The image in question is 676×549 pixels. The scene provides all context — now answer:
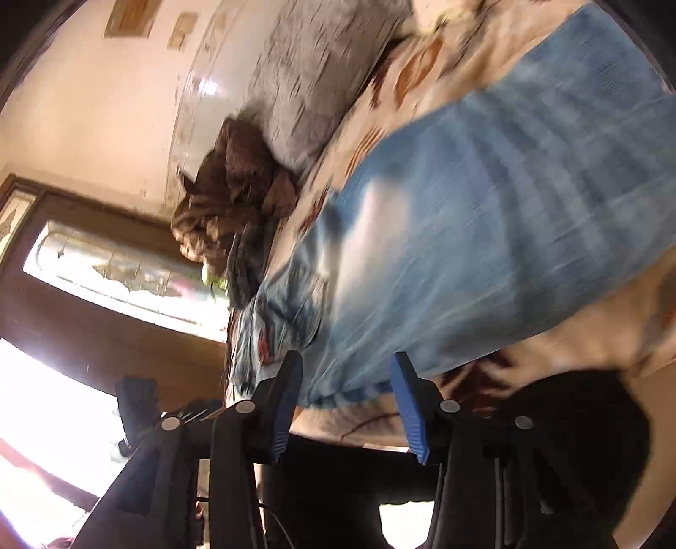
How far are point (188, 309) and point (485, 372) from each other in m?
1.341

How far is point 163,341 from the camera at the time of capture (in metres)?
1.002

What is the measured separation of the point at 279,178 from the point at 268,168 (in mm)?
47

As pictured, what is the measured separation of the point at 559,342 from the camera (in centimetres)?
9.9

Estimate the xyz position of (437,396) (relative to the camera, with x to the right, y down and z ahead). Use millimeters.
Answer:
(35, 39, 84)

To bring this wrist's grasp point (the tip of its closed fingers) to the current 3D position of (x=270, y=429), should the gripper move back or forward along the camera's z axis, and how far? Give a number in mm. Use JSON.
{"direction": "back", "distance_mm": 58}

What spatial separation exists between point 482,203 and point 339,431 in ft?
0.846

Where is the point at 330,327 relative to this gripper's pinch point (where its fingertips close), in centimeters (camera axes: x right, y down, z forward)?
(-1.2, 0.0, 11.4)

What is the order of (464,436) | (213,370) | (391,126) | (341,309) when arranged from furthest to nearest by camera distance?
(213,370), (391,126), (341,309), (464,436)

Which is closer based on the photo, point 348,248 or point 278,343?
point 348,248

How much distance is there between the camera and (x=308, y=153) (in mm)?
552

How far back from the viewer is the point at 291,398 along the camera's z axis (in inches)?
3.84

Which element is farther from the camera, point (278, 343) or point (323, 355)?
point (278, 343)

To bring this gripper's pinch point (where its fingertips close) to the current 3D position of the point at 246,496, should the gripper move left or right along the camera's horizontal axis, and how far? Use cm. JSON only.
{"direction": "left", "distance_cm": 2.3}

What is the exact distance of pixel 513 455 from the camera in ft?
0.169

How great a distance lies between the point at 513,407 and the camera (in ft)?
0.376

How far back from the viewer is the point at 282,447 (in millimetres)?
74

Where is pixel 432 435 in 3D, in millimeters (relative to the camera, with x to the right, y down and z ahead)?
(28, 46, 69)

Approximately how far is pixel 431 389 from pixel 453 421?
0.021 metres

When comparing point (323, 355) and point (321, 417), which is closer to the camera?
point (323, 355)

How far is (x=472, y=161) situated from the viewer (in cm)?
12.6

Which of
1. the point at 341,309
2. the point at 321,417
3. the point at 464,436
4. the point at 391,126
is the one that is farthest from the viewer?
the point at 391,126

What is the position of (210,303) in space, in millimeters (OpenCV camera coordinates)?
(-689, 77, 1232)

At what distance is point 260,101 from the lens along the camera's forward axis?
1.798 ft

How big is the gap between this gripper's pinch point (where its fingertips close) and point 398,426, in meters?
0.101

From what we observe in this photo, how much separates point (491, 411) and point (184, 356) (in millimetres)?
1262

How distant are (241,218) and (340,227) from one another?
0.462 meters
